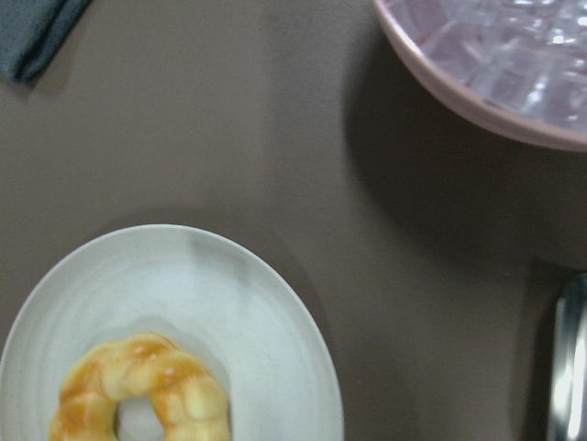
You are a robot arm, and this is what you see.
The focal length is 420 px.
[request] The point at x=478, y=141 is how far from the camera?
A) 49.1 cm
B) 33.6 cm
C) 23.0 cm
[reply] C
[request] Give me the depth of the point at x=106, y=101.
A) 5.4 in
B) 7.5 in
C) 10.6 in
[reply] C
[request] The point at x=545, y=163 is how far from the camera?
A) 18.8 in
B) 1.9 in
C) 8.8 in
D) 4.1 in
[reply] C
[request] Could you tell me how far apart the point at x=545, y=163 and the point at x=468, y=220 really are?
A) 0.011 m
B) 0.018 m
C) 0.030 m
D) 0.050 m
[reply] D
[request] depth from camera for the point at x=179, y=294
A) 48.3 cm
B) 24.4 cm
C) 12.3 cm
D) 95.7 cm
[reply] B
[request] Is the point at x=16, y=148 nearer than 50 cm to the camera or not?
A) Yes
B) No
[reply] A
